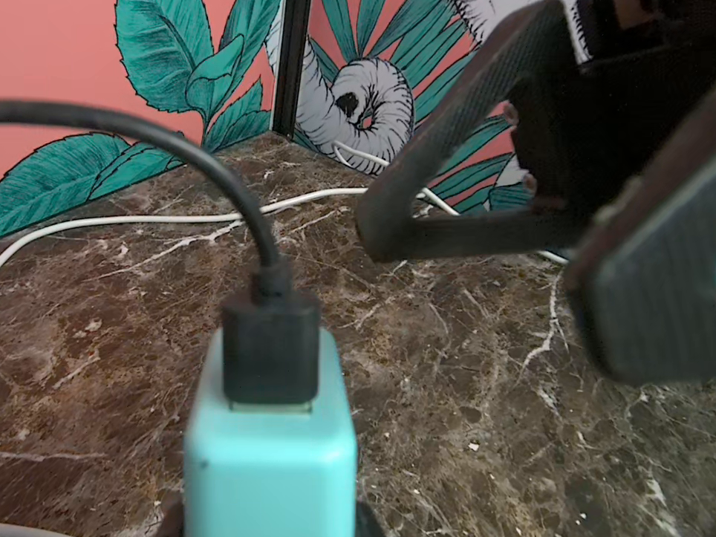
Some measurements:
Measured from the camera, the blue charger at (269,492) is 72mm away.
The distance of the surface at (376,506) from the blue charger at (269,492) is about 310mm.
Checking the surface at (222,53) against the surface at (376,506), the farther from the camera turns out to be the surface at (222,53).
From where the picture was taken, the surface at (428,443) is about 409mm away.
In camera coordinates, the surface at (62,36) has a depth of 488mm.
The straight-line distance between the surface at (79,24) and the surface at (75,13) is 12mm.
